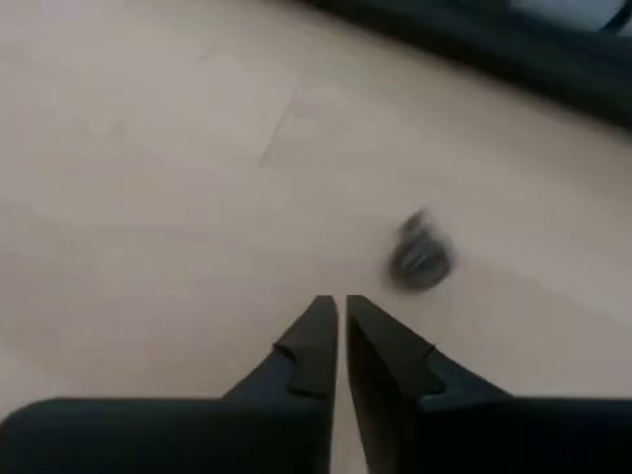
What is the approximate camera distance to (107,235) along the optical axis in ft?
0.51

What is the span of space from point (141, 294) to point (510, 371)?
132 millimetres

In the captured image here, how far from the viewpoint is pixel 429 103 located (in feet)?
0.55

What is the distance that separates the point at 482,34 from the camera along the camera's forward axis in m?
0.15

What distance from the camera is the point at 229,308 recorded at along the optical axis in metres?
0.15

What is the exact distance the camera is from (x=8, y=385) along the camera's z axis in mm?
143

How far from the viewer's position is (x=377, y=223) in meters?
0.16

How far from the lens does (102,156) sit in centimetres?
16.0

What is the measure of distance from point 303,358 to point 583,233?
0.14 metres

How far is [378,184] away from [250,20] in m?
0.09

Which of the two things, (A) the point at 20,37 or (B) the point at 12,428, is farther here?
(A) the point at 20,37

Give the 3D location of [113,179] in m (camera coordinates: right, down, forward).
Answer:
(-0.077, -0.022, 0.158)

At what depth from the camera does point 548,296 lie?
0.507ft

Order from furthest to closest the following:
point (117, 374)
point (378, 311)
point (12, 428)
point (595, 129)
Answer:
1. point (595, 129)
2. point (117, 374)
3. point (378, 311)
4. point (12, 428)

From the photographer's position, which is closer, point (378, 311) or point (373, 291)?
point (378, 311)

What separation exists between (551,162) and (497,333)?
0.222ft

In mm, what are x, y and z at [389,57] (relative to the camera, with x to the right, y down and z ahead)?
(29, -71, 170)

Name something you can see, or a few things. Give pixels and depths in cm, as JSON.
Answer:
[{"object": "dark trinket", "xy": [420, 254], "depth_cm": 15.4}]
